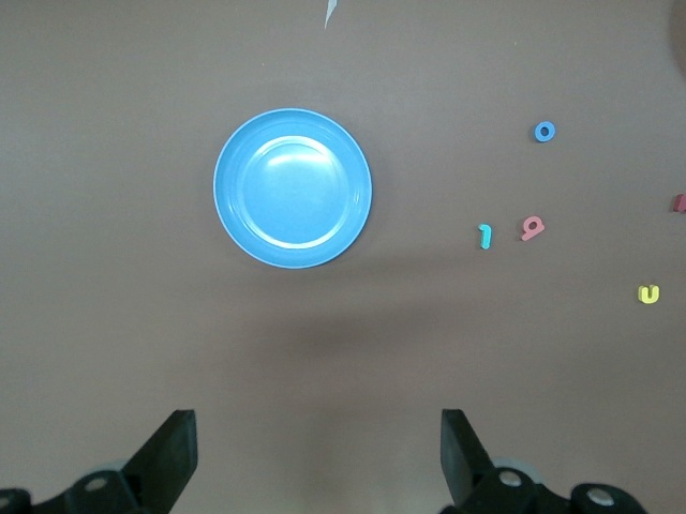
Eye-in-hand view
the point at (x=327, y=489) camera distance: 0.63 m
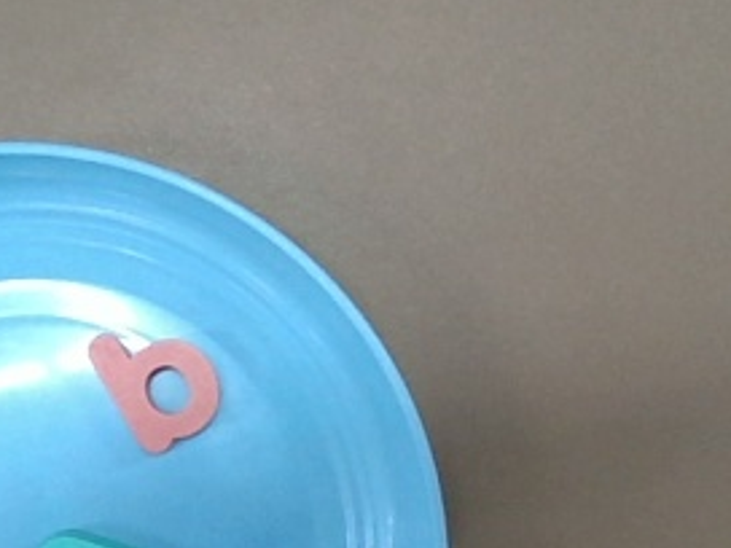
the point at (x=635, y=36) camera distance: 0.28 m
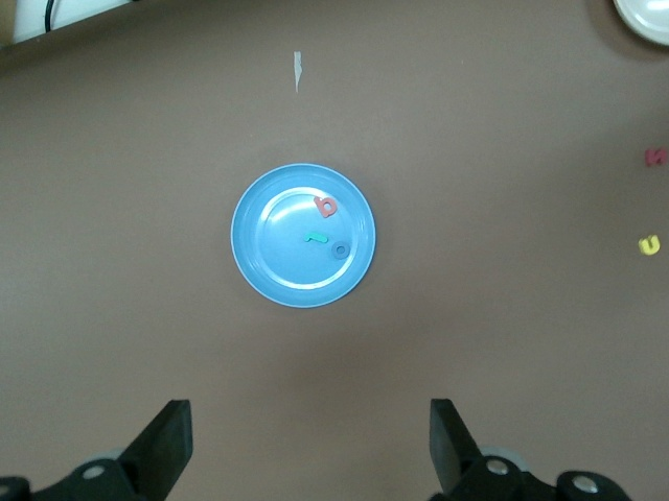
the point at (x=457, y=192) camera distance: 0.58 m
